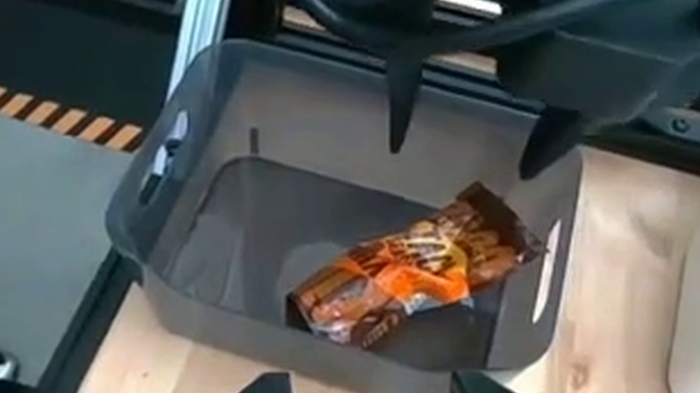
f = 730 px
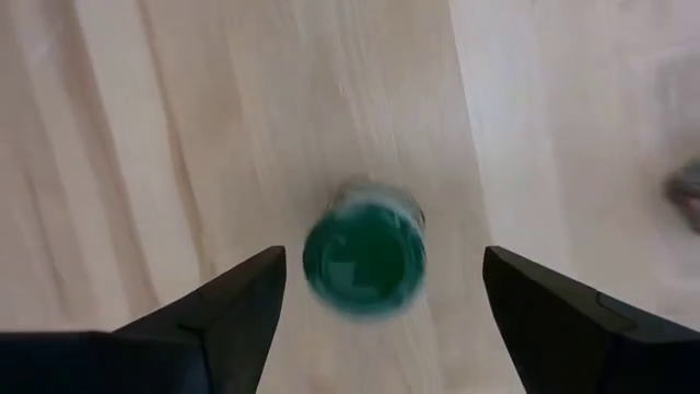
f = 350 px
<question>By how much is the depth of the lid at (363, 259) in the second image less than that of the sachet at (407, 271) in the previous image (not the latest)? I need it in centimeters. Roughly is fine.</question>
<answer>22 cm</answer>
